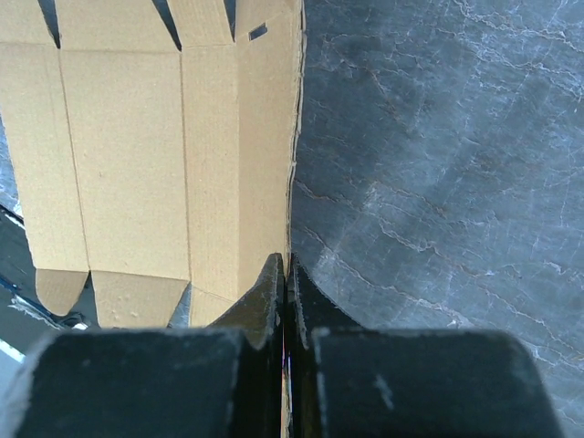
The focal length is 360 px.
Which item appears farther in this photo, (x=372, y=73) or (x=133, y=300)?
(x=133, y=300)

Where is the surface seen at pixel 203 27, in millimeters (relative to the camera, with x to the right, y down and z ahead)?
(-57, -127, 234)

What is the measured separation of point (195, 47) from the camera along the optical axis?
0.239 m

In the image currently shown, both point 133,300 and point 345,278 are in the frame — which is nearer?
point 345,278

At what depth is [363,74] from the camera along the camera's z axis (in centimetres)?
23.3

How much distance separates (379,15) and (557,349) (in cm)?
26.9

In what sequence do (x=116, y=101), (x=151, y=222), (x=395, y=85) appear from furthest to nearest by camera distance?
(x=151, y=222), (x=116, y=101), (x=395, y=85)

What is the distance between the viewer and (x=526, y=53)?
217 mm

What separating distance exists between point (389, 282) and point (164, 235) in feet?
0.580

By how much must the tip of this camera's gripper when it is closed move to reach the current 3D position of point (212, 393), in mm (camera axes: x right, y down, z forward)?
(-5, -2, -116)

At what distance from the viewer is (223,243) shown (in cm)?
27.2

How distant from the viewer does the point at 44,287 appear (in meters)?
0.305

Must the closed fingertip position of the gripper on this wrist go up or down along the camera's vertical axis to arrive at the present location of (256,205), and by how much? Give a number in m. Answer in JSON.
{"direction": "up", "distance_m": 0.028}

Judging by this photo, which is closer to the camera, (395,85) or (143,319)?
(395,85)

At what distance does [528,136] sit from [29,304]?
1.365 feet

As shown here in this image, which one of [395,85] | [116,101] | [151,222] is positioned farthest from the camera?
[151,222]

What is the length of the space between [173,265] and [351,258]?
0.141m

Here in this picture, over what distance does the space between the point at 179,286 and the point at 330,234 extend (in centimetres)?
13.1

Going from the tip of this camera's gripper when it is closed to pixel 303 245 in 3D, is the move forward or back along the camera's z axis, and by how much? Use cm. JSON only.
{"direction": "forward", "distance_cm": 11.9}

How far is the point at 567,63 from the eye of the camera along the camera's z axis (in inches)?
8.50

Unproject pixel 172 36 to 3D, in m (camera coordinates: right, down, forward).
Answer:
(-0.080, -0.123, 0.239)

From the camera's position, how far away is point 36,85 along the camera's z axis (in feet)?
0.843

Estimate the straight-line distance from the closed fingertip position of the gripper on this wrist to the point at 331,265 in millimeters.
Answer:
126

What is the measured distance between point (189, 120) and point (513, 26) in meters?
0.216

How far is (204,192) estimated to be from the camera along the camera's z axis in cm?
26.5

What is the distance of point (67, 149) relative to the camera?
0.269m

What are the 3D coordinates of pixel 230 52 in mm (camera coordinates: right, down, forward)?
(-40, -111, 236)
